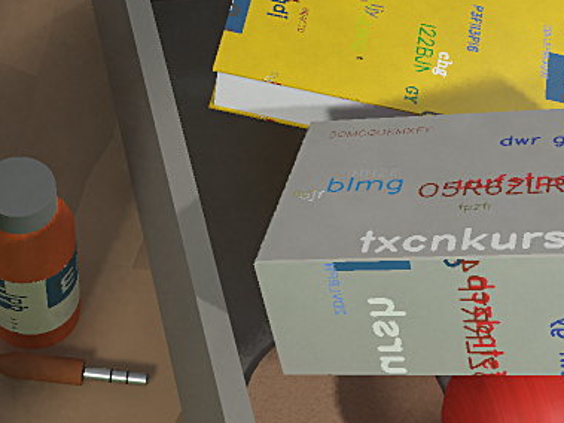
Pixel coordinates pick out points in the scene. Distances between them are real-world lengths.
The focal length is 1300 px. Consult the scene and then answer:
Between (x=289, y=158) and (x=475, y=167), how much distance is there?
0.20 m

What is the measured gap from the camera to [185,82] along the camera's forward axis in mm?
705

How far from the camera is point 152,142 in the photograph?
55.8 centimetres

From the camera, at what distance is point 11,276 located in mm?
557

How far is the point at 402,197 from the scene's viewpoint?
0.49 meters

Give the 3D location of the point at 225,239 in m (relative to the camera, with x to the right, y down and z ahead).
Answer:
(-0.028, 0.014, 0.653)

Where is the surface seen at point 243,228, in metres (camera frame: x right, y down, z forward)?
(-0.020, 0.009, 0.657)

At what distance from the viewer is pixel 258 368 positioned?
61.0 centimetres

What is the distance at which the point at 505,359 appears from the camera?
47.0 cm

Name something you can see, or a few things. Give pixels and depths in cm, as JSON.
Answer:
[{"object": "box", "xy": [509, 245], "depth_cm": 44.8}, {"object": "book", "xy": [429, 15], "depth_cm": 60.0}, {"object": "bottle", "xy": [27, 255], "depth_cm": 54.9}]

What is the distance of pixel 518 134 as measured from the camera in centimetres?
50.5

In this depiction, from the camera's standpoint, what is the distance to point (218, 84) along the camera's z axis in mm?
572

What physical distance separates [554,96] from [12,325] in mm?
265
